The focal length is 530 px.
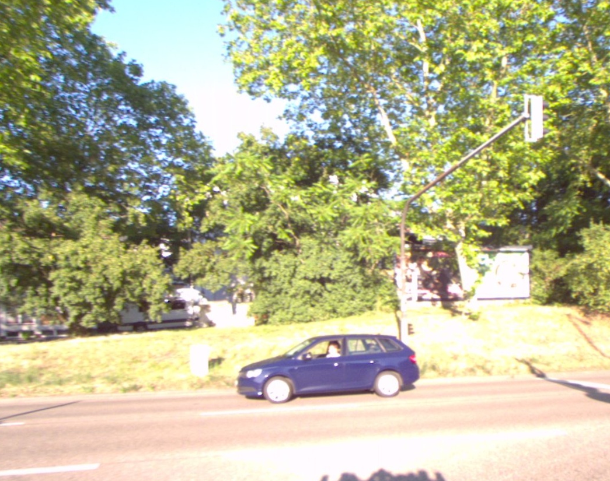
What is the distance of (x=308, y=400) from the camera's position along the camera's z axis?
12.2 metres

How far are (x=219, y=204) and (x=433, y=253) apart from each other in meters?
11.2

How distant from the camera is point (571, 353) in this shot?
18442mm

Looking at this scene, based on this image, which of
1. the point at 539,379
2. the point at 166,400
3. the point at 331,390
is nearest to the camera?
the point at 331,390

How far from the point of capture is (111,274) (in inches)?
869

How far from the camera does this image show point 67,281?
21261 millimetres

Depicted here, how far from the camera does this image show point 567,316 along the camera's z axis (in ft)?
72.7

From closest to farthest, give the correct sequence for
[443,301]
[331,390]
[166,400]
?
[331,390] < [166,400] < [443,301]

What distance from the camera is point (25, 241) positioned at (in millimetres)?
21023

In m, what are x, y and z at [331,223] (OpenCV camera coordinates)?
(1.25, -0.62, 22.46)

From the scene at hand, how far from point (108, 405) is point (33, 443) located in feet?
14.1

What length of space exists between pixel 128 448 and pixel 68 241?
17.6m

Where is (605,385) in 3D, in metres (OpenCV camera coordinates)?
(7.99, 3.77, 12.90)

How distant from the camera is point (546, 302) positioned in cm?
2750

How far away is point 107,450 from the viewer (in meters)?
7.55

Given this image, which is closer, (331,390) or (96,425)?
(96,425)

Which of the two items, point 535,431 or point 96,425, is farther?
point 96,425

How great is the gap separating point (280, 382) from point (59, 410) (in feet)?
16.8

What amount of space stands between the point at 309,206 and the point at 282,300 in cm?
475

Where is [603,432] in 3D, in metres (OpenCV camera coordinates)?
(4.54, 2.88, 7.27)

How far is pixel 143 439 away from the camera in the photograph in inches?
326

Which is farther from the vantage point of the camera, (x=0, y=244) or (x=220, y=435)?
(x=0, y=244)

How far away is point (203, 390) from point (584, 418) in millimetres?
9157
